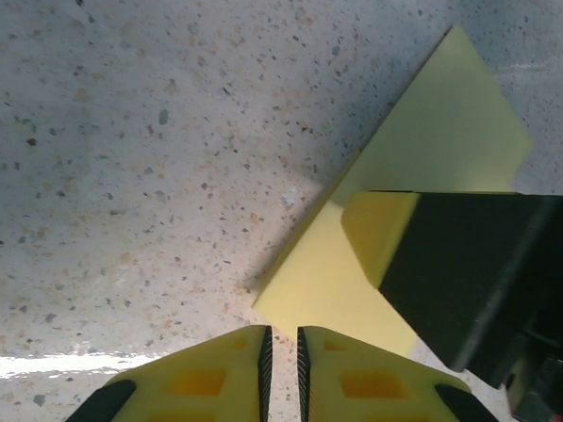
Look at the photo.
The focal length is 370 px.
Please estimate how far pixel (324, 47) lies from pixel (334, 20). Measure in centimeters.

Approximately 1.3 cm.

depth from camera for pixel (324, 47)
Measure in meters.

Around 0.162 m.

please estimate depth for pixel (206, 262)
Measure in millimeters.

Pixel (206, 262) sits about 148 mm away.

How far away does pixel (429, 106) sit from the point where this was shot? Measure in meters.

Roughly 0.207 m.

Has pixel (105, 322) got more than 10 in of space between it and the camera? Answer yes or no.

No

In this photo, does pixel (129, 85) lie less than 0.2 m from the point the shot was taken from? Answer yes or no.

Yes

